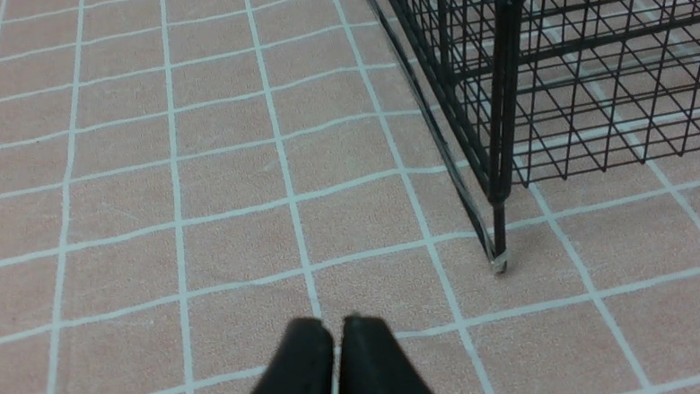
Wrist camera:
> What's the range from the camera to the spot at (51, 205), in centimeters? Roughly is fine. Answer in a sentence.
In this image, the depth of the spot at (51, 205) is roughly 35cm.
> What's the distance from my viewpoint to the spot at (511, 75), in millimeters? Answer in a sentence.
The distance between the lens and the spot at (511, 75) is 217mm.
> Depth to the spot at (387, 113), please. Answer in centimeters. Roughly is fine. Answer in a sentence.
Along the camera's viewing axis, the spot at (387, 113) is 37cm out.
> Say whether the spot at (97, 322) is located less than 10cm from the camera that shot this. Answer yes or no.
no
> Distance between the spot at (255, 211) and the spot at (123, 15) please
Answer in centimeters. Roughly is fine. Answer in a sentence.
The estimated distance from the spot at (123, 15) to the spot at (255, 211) is 20cm.
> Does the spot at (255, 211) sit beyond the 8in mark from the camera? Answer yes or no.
yes
